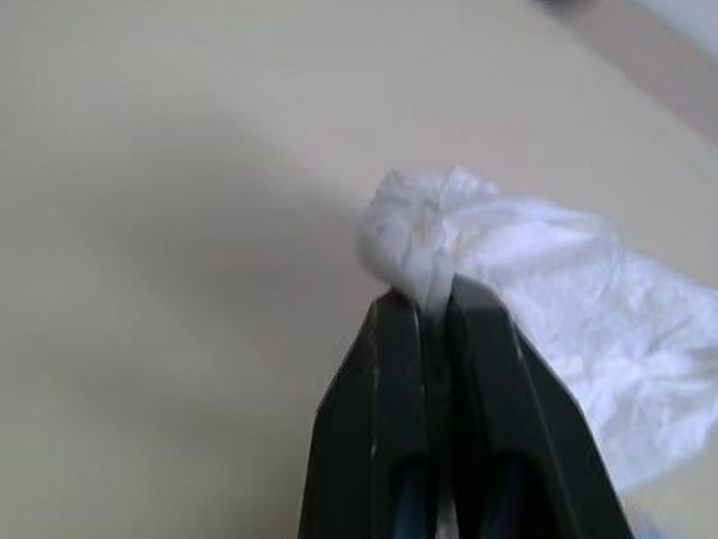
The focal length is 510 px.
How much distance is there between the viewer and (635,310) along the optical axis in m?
0.12

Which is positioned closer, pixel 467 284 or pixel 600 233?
pixel 467 284

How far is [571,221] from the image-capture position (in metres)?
0.12

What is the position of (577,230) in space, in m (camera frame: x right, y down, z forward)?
(0.051, -0.009, 0.117)

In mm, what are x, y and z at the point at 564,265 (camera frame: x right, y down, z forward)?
(47, -1, 114)

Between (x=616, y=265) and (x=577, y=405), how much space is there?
66mm

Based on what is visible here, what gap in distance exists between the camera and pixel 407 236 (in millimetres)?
86

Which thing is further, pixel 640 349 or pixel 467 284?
pixel 640 349

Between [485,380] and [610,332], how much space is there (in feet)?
0.21

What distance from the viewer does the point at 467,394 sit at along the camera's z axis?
64mm

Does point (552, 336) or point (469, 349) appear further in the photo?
point (552, 336)

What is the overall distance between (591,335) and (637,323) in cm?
1.3

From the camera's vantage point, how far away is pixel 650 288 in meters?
0.12

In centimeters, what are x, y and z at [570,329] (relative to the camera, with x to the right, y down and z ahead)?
(4.7, 1.3, 11.1)

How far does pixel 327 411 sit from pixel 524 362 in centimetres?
2.6

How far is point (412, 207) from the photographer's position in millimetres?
97

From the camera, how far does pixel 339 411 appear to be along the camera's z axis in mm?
64

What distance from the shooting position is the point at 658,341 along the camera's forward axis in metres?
0.12

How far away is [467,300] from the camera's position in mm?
75

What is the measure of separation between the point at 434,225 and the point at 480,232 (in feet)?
0.07
